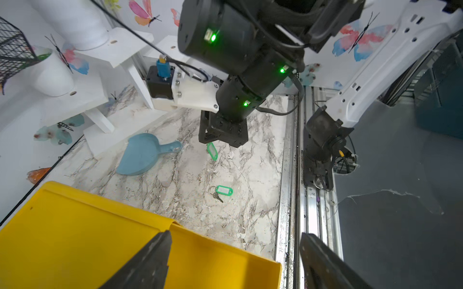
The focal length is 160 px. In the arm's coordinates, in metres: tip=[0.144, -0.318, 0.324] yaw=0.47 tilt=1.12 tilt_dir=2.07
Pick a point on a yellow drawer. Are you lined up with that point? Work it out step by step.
Yellow drawer: at (87, 237)
Spot straight below the gripper: (243, 268)
Gap right in the image: about -0.175 m
Gap up in the image: about 0.018 m
Image right, in the arm's axes = (cos(yaw), sin(yaw)) = (cos(0.47), sin(0.47)) = (0.892, 0.453)
Image up, in the arm's axes = (-sin(yaw), cos(yaw)) = (-0.453, 0.892)
Move = gap right * image right + gap up * image up = -0.175 * (0.892, 0.453) + 0.018 * (-0.453, 0.892) = (-0.164, -0.063) m
Goal = tip + move = (0.144, -0.318) + (-0.164, -0.063) = (-0.020, -0.381) m
Distance to move = sqrt((-0.164)^2 + (-0.063)^2) = 0.176 m
Lined up (within 0.02 m)? 0.176 >= 0.02, so no
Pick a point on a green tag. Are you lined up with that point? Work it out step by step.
Green tag: at (212, 151)
Spot straight below the gripper: (243, 268)
Gap right in the image: about -0.065 m
Gap up in the image: about 0.210 m
Image right, in the arm's axes = (cos(yaw), sin(yaw)) = (cos(0.47), sin(0.47)) = (0.892, 0.453)
Image up, in the arm's axes = (-sin(yaw), cos(yaw)) = (-0.453, 0.892)
Move = gap right * image right + gap up * image up = -0.065 * (0.892, 0.453) + 0.210 * (-0.453, 0.892) = (-0.153, 0.158) m
Goal = tip + move = (0.144, -0.318) + (-0.153, 0.158) = (-0.009, -0.160) m
Distance to move = sqrt((-0.153)^2 + 0.158^2) = 0.220 m
Lined up (within 0.02 m)? 0.220 >= 0.02, so no
